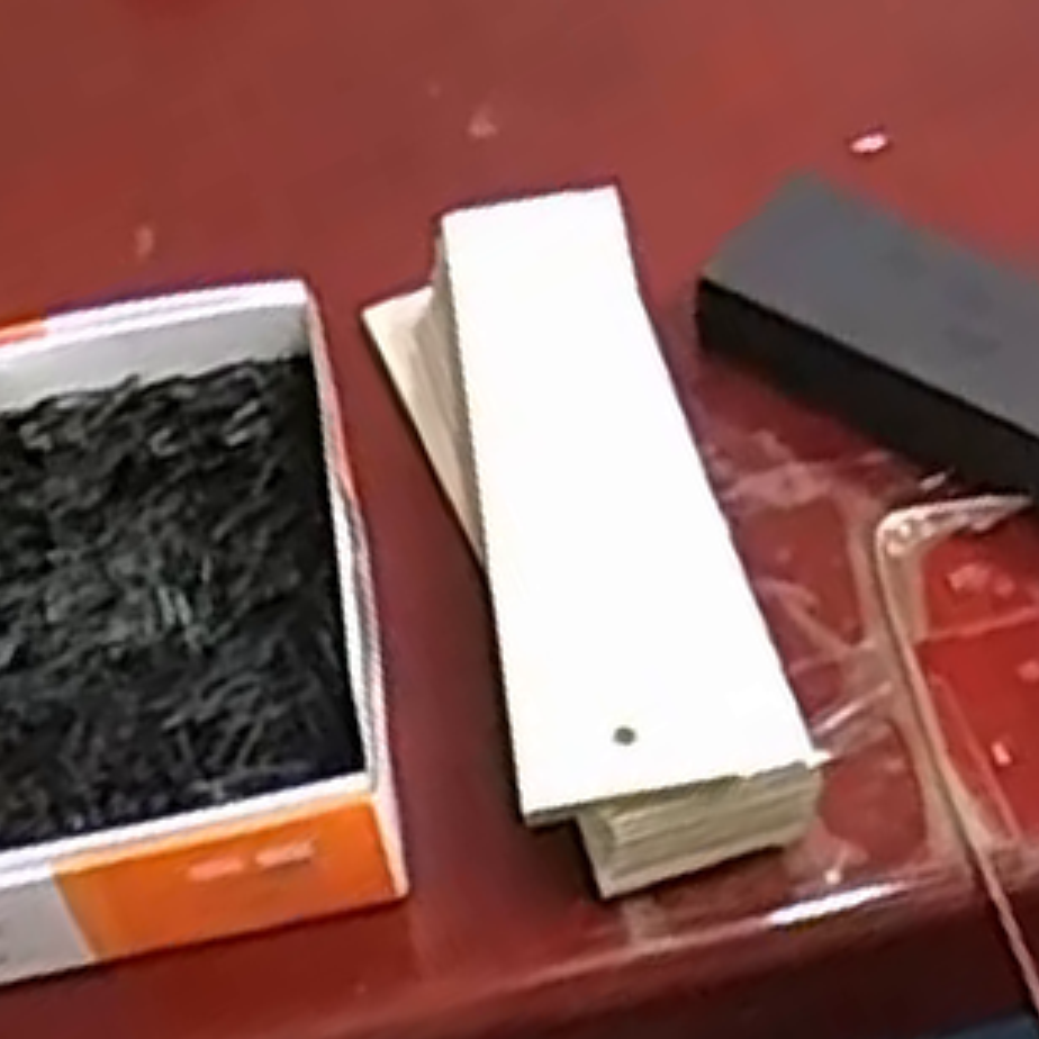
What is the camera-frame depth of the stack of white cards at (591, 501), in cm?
38.6
